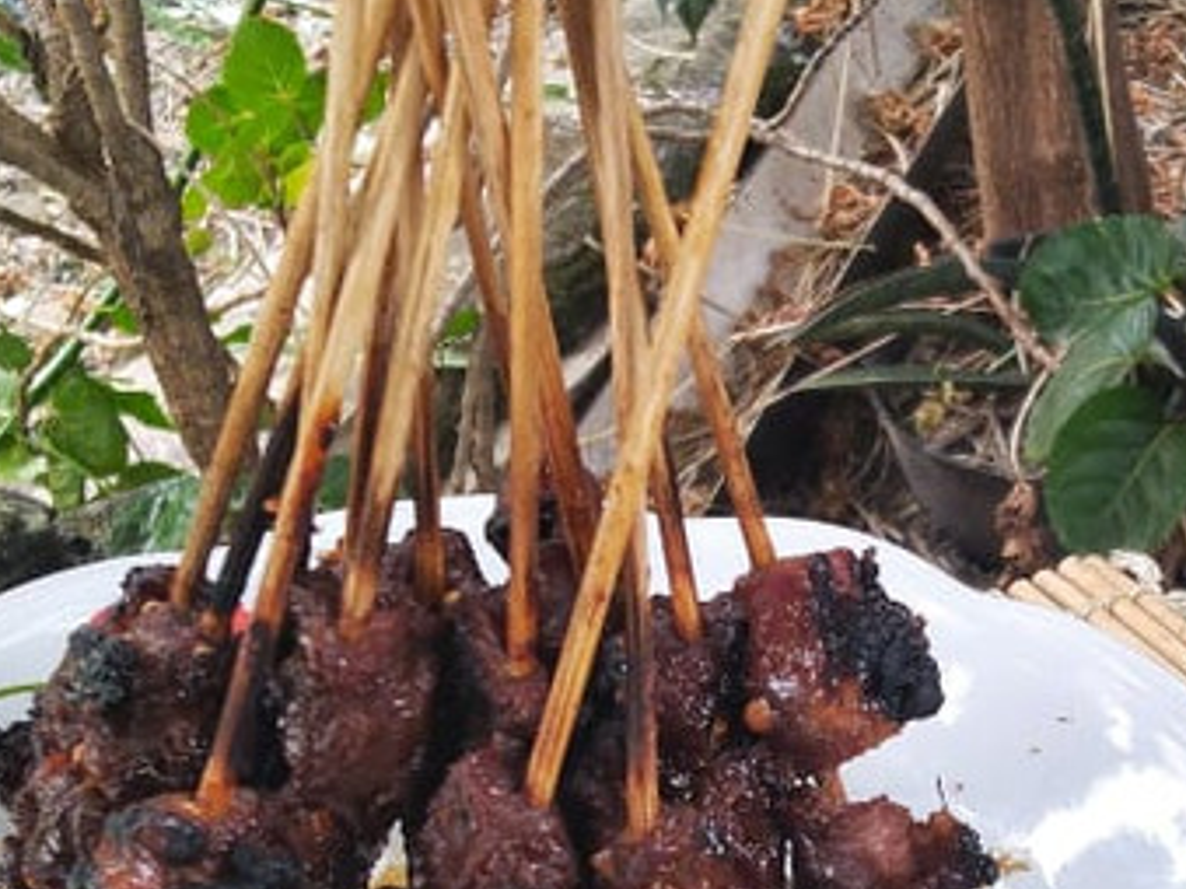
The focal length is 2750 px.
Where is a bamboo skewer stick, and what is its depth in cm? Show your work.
Position in the image: (320, 421)
Opposite edges: (215, 799), (418, 64)
Span in pixels = sqrt((418 - 215)^2 + (799 - 64)^2) = 763 px
Actual span ≈ 10.8 cm
Distance from the camera = focal length * actual span / span in pixels = 2750 * 10.8 / 763 = 38.9 cm
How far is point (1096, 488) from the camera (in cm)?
67.1
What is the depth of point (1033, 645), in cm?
49.9
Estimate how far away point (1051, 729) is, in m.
0.49
